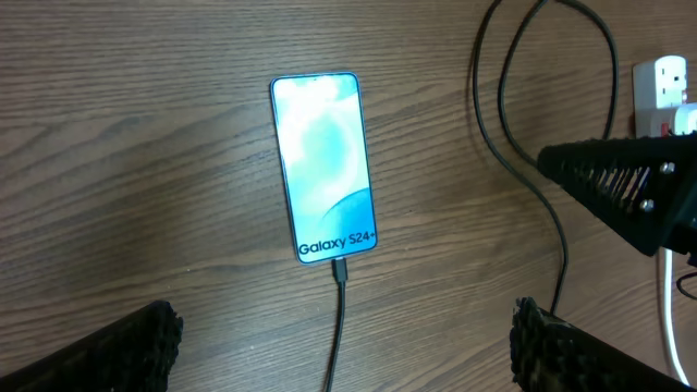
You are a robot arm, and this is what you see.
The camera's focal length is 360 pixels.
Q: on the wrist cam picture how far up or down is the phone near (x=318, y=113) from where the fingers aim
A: 4 millimetres up
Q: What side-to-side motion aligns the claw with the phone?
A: 26 millimetres left
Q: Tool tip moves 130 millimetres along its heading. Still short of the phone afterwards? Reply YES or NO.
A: YES
